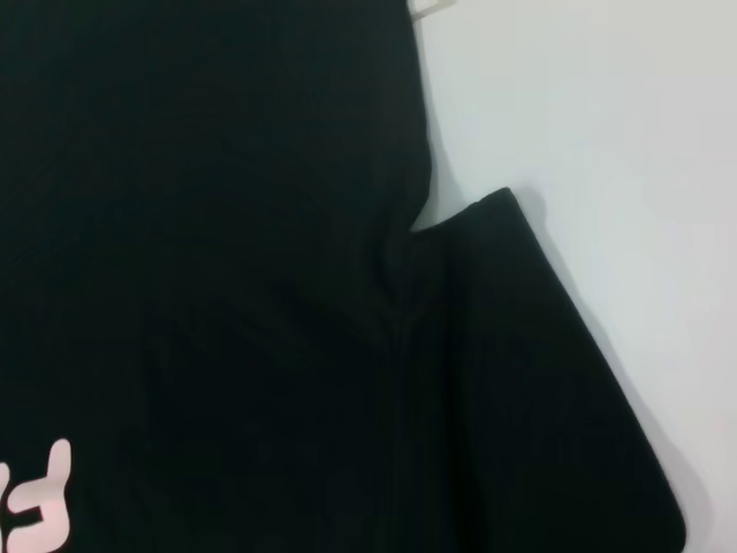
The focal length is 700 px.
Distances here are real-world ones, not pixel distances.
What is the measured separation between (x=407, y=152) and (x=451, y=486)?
13.2cm

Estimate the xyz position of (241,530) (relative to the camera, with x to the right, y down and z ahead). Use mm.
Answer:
(-48, 91, 253)

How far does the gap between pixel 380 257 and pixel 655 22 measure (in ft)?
0.43

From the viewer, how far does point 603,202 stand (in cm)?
24.1

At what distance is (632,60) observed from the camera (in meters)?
0.26

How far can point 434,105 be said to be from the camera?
28.7 centimetres

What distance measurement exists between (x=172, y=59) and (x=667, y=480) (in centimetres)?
30.5

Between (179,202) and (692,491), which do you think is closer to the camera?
(692,491)

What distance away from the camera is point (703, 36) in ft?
0.81

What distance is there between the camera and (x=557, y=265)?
0.788 feet

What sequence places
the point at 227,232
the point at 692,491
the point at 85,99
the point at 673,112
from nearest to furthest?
the point at 692,491 → the point at 673,112 → the point at 227,232 → the point at 85,99

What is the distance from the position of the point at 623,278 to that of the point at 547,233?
0.101 feet

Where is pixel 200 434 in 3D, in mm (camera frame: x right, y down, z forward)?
(-68, 61, 275)

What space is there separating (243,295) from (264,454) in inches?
2.67

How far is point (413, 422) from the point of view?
23.9cm

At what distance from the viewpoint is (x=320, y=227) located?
0.947 feet

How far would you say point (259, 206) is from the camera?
0.31 meters

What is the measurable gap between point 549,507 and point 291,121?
197mm

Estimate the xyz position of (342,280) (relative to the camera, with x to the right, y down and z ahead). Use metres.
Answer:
(-0.013, 0.001, 0.273)

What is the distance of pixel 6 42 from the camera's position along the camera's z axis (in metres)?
0.44

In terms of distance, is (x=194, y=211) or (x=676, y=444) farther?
(x=194, y=211)

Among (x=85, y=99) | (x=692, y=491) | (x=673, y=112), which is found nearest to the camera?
(x=692, y=491)

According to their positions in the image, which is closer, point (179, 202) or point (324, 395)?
point (324, 395)
